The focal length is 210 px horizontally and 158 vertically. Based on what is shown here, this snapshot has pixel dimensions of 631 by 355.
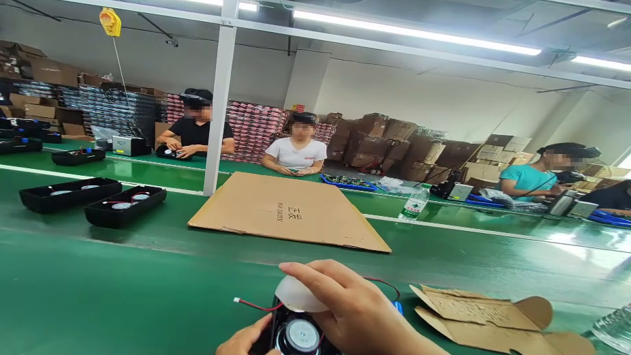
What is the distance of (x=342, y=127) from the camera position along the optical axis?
5628mm

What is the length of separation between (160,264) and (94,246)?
0.174m

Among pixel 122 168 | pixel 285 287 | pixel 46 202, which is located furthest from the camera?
pixel 122 168

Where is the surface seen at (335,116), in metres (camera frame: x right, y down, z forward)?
(0.473, -2.100, 5.818)

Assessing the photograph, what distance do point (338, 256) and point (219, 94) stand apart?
0.762 metres

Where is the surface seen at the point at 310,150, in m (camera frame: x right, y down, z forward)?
(-0.041, -0.254, 1.559)

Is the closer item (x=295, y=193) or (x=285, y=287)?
(x=285, y=287)

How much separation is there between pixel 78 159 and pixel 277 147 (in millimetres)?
1176

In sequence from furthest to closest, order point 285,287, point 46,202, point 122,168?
1. point 122,168
2. point 46,202
3. point 285,287

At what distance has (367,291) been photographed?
20.3cm

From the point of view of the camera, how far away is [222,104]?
68.5cm

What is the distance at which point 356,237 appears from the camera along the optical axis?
730 millimetres

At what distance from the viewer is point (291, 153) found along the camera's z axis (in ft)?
5.220

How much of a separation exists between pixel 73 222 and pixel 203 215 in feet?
1.170

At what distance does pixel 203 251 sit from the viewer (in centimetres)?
48.8

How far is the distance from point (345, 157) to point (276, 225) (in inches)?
211.89

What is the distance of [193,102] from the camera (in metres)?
1.277

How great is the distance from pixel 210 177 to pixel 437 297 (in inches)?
31.72

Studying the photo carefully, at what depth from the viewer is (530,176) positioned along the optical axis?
2.414m

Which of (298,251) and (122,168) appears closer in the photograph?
(298,251)

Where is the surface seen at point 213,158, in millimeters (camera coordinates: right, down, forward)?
(-381, -97, 748)

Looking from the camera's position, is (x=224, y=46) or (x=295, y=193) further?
(x=295, y=193)

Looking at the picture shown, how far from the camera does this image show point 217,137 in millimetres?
720
